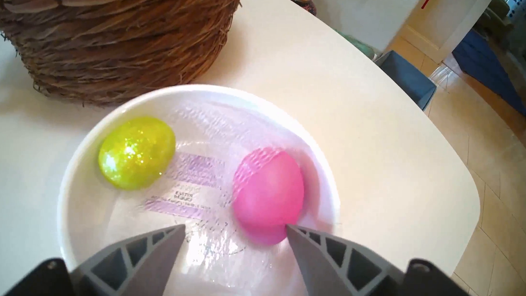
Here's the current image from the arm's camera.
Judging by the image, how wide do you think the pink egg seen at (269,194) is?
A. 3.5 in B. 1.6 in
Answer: B
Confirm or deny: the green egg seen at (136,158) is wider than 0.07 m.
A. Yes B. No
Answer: B
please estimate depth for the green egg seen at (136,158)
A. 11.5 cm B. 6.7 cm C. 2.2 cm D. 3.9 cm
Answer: A
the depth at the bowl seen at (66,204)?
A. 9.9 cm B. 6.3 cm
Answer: A
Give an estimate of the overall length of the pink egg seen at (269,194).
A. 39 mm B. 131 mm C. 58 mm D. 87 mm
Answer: C
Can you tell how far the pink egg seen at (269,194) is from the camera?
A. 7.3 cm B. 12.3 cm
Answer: B
